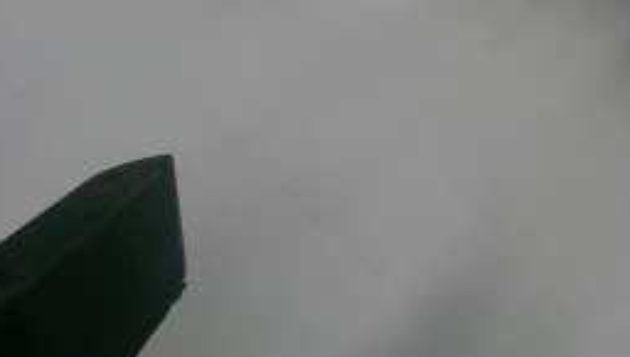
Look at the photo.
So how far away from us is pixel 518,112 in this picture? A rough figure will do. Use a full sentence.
The camera is separated from pixel 518,112 by 24 centimeters.
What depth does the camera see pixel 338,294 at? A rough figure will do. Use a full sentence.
Pixel 338,294 is at a depth of 17 centimeters.
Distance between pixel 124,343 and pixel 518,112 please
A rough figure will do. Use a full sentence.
Pixel 518,112 lies at a distance from pixel 124,343 of about 21 centimeters.
